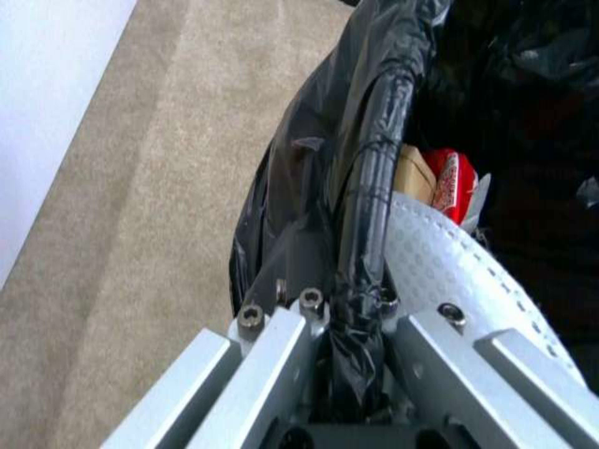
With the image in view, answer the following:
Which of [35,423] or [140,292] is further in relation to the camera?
[140,292]

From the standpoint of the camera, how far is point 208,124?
659mm

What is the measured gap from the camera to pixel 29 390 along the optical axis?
379mm

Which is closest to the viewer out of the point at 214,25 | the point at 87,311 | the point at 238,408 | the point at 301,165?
the point at 238,408

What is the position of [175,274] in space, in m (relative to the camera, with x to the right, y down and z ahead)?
(-0.198, 0.062, 0.492)

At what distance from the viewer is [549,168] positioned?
0.19 meters

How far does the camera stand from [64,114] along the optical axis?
0.49 metres

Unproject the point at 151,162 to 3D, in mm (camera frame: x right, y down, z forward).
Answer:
(-276, -86, 573)

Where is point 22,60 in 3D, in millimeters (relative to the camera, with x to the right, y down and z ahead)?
(-346, -153, 382)

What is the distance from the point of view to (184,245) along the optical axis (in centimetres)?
52.0

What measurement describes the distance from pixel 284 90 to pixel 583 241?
2.236ft

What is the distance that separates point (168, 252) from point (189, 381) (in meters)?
0.47

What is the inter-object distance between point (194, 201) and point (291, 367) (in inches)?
20.75

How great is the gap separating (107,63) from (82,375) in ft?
1.52

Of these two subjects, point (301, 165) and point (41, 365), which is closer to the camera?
point (301, 165)

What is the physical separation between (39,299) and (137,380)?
16.3 cm

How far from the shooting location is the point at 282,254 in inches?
4.60

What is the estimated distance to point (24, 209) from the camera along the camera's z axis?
1.397ft

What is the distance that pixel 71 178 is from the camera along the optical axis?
0.51 meters

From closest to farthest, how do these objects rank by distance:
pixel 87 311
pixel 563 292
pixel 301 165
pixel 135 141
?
1. pixel 301 165
2. pixel 563 292
3. pixel 87 311
4. pixel 135 141

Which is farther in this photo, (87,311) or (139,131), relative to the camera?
(139,131)

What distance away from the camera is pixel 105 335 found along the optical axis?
16.77 inches
